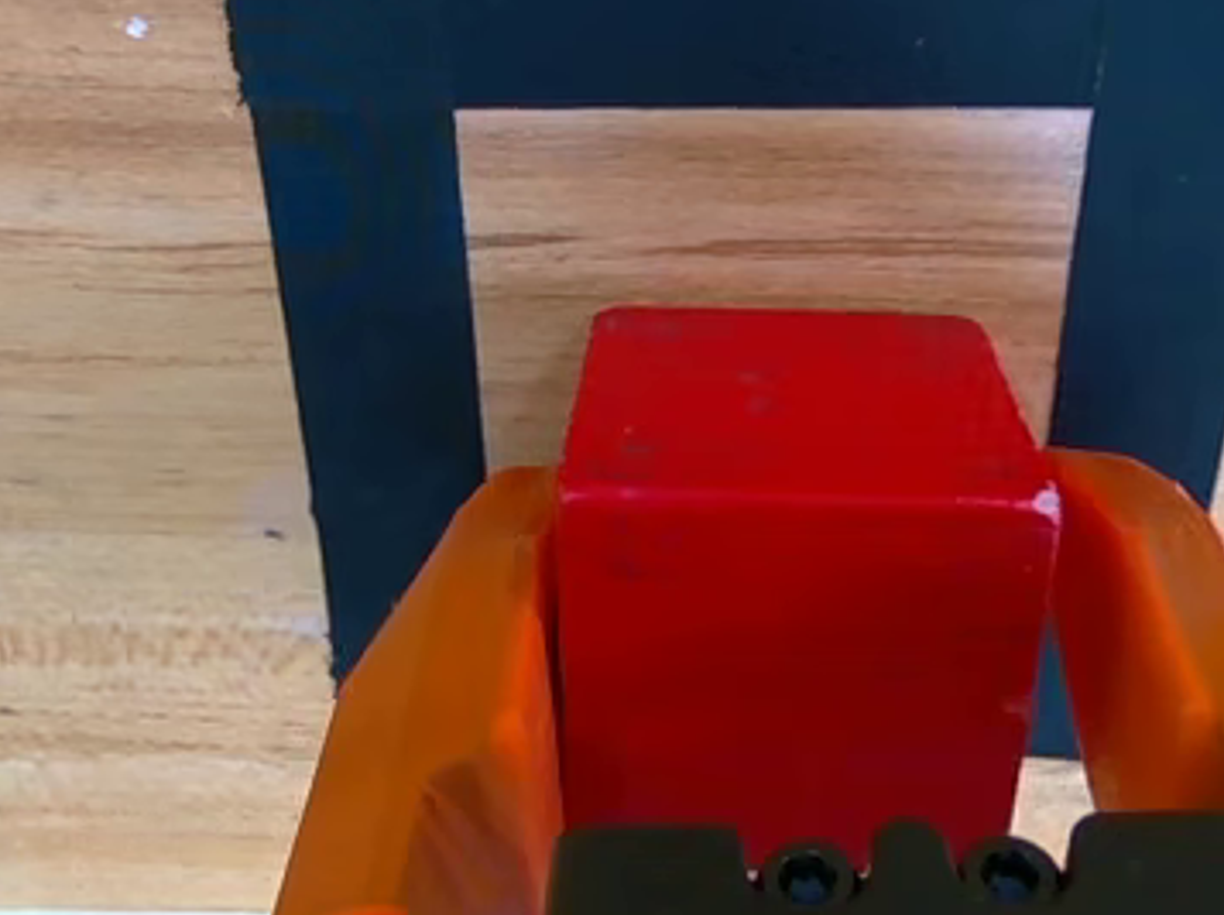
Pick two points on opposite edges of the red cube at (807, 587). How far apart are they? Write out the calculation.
Real size: about 4.0 cm
Endpoints: (550, 576), (1050, 598)
Apparent size = sqrt((1050 - 550)^2 + (598 - 576)^2) = 500 px
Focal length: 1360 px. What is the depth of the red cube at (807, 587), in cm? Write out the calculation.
Depth = focal length * real size / apparent size = 1360 * 4.0 / 500 = 10.9 cm
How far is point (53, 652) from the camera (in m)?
0.162
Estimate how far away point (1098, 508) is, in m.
0.124
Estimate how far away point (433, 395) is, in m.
0.146
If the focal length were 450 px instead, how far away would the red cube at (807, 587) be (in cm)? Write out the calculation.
Depth = focal length * real size / apparent size = 450 * 4.0 / 500 = 3.6 cm
